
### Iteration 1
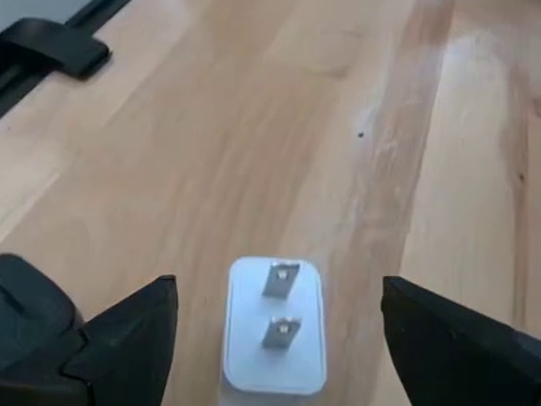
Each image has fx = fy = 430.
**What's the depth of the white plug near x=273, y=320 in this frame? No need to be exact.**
4 in

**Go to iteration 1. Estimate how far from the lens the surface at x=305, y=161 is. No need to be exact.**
8 in

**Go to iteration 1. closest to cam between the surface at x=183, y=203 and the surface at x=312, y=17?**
The surface at x=183, y=203


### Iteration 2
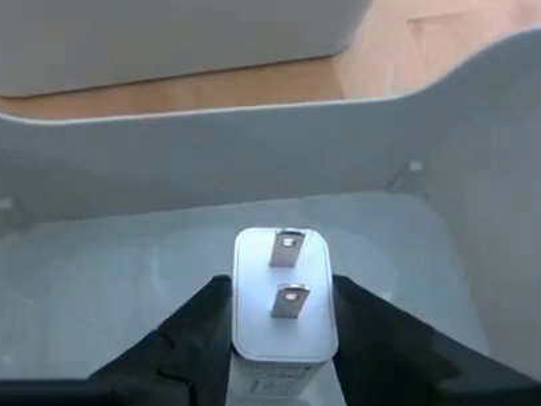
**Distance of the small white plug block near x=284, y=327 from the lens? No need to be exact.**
4 in

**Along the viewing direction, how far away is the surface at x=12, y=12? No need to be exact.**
5 in

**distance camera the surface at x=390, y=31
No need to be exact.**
9 in


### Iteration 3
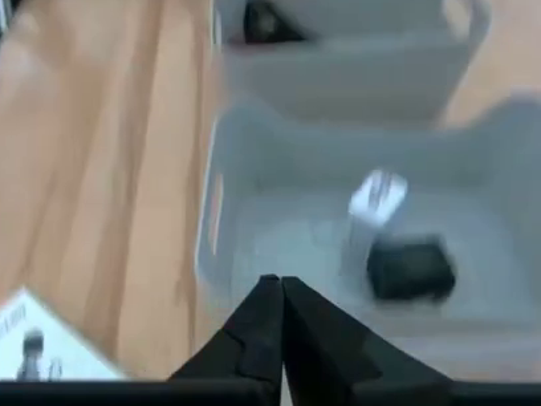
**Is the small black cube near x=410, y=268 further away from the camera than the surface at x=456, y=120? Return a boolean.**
False

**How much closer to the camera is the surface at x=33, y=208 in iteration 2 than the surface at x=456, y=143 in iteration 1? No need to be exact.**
3 in


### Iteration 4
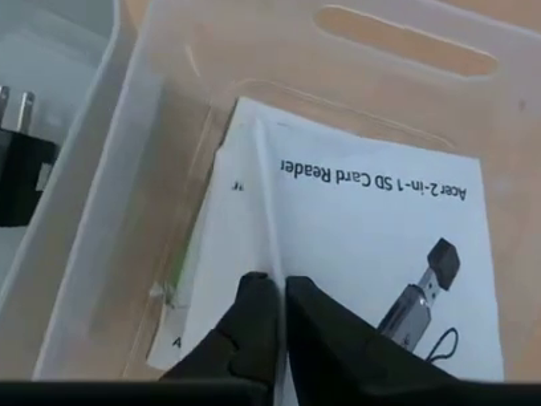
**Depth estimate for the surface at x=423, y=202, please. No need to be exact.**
6 in

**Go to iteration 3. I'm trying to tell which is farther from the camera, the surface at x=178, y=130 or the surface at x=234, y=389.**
The surface at x=178, y=130

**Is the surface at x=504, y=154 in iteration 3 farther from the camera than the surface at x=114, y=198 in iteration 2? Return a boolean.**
True

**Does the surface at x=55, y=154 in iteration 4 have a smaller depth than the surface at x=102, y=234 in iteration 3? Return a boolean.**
True

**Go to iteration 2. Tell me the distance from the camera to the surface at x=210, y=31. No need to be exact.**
7 in

